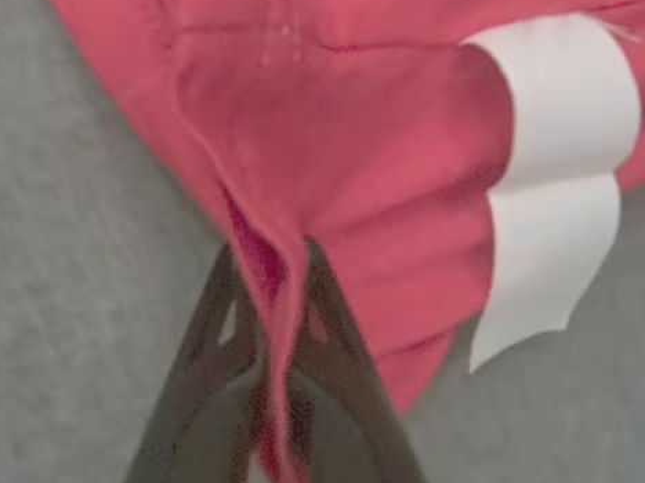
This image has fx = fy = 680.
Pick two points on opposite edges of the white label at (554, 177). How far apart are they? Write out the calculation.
Actual size ~ 5.9 cm
Edge pixels: (553, 17), (556, 332)
Apparent size = sqrt((556 - 553)**2 + (332 - 17)**2) = 315 px
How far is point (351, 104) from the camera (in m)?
0.109
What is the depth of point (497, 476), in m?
0.135
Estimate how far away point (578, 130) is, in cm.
11.1
